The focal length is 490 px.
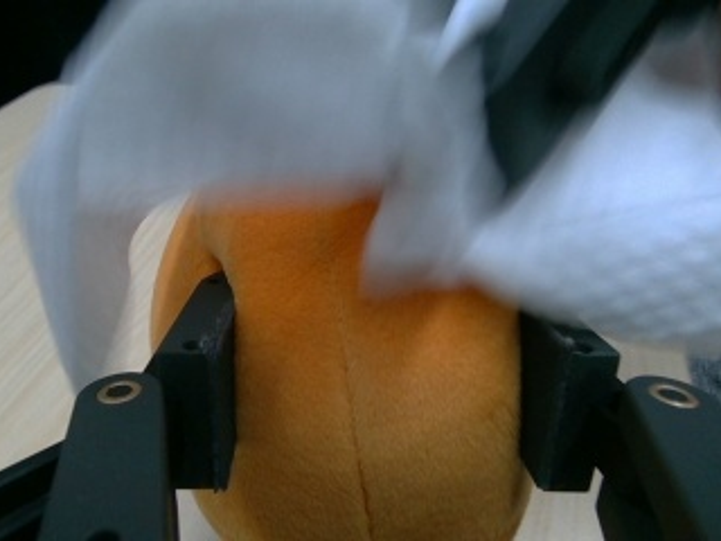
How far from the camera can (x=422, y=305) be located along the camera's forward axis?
0.08 meters

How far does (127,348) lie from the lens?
24.0 cm

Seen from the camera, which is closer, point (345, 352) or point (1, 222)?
point (345, 352)

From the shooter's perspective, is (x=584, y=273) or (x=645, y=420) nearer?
(x=645, y=420)

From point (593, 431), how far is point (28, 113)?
58.1cm

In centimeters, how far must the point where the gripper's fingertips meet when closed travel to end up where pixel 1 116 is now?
55.3

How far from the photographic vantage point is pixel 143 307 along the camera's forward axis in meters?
0.26

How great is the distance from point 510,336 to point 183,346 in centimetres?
5.4

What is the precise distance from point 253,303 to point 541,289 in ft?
0.16

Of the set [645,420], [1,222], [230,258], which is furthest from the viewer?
[1,222]

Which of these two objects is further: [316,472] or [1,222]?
[1,222]

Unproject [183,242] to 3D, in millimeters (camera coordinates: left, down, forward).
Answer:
(36, -6, 98)

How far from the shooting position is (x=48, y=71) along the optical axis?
4.061ft

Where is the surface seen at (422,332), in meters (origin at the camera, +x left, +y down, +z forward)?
(-0.010, 0.010, 0.081)

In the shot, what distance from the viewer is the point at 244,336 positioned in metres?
0.08

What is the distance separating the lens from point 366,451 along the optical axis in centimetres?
7.7

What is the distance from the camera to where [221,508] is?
0.282 ft

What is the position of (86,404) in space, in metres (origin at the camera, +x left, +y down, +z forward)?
(0.035, 0.017, 0.059)

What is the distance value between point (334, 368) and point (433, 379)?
0.63 inches

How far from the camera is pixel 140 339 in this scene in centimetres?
24.4

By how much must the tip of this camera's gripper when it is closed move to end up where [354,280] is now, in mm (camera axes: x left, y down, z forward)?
(1, -6, -32)

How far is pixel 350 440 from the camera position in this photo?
0.08m

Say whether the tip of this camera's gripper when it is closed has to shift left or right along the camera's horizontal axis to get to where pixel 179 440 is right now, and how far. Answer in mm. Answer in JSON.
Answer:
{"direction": "left", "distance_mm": 27}

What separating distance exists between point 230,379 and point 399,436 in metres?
0.03

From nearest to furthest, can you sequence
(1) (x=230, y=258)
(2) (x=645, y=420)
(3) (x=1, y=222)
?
(2) (x=645, y=420) → (1) (x=230, y=258) → (3) (x=1, y=222)

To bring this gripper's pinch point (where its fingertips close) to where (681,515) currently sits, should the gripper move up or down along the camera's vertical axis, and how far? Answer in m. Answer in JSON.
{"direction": "down", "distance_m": 0.017}

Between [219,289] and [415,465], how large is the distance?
0.04 metres
